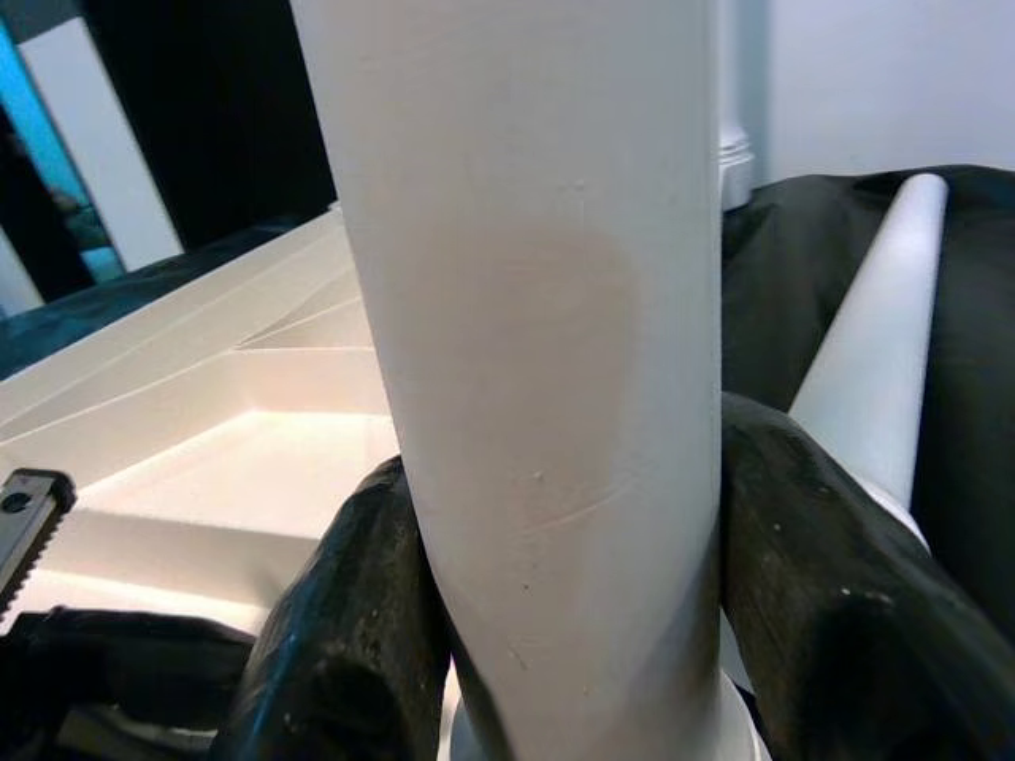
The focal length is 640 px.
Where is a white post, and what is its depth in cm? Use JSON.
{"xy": [524, 146], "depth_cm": 5.3}
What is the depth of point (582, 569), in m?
0.063
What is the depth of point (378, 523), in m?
0.067
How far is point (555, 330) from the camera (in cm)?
5.8
